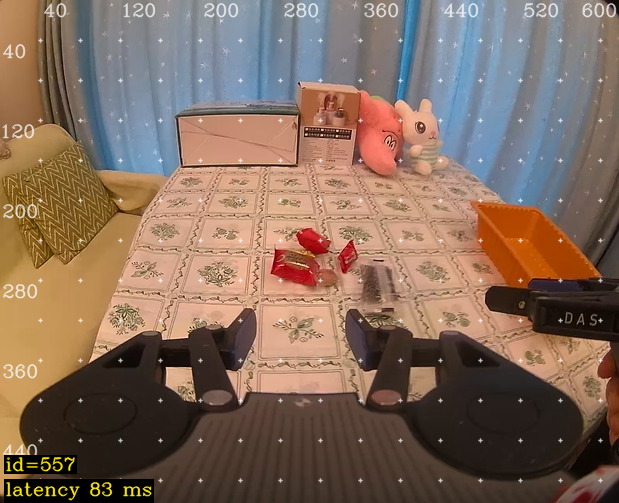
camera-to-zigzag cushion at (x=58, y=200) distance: 780 mm
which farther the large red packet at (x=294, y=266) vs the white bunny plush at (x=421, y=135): the white bunny plush
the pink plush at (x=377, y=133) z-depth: 646 mm
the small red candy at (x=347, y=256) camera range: 387 mm
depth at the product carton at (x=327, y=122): 614 mm
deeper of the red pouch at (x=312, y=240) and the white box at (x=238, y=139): the white box
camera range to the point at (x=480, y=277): 390 mm
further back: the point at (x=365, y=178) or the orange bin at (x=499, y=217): the point at (x=365, y=178)
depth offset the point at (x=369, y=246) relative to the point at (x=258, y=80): -429 mm
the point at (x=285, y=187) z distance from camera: 565 mm
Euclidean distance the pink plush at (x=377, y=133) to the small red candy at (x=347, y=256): 403 mm
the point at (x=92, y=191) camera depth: 932 mm
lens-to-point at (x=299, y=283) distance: 366 mm
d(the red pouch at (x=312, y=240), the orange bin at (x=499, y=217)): 370 mm
